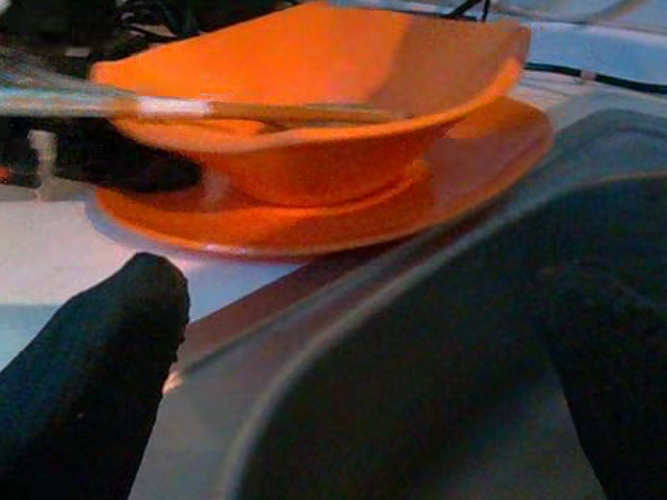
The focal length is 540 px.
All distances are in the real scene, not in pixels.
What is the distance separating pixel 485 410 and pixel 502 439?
0.106ft

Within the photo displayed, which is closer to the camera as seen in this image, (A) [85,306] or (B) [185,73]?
(A) [85,306]

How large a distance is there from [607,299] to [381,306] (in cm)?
13.0

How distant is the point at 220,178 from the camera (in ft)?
0.883

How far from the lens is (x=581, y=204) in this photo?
0.934 feet

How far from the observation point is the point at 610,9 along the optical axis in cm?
39.2

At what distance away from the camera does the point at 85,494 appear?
66 millimetres

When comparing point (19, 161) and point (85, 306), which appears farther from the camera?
point (19, 161)

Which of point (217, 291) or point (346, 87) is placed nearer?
point (217, 291)

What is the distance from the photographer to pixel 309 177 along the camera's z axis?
21.6 cm

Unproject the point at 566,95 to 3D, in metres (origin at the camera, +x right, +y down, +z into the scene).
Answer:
(0.167, -0.112, 0.384)

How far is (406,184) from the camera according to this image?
0.268 m

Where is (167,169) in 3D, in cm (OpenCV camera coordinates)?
(-8.1, -3.9, 25.8)

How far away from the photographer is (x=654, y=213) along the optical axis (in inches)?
11.69

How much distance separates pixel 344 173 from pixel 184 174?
91 millimetres

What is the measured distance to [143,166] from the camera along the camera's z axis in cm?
25.3

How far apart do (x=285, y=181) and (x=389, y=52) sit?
13.6cm

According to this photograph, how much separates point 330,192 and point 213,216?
5.5 centimetres

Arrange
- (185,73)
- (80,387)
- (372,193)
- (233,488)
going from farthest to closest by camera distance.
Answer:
(185,73) → (372,193) → (233,488) → (80,387)

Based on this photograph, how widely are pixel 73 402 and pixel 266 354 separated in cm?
12.0

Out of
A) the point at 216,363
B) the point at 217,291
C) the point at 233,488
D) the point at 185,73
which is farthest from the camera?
the point at 185,73

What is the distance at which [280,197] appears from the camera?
0.236 m

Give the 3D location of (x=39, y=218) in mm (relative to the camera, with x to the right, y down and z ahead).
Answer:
(-146, -16, 263)
